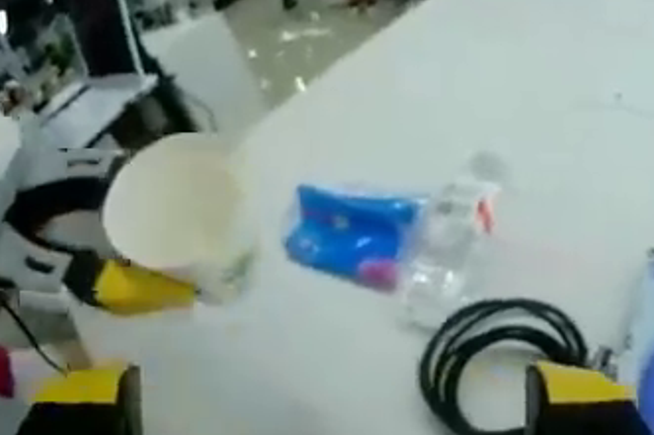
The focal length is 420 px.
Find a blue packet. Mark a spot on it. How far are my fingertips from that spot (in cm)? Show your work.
Where the fingertips would meet: pixel (362, 358), depth ≈ 12.8 cm
Blue packet: pixel (350, 232), depth ≈ 38.3 cm
Ahead = object depth - fingertip depth = 38.3 - 12.8 = 25.5 cm
Right of the fingertips ≈ 0.9 cm
Down from the fingertips ≈ -1.5 cm
Straight-line distance = √(ahead² + right² + down²) = √(25.5² + 0.9² + (-1.5)²) = 25.6 cm
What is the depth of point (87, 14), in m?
0.652
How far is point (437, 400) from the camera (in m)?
0.225
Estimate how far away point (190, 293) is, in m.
0.187
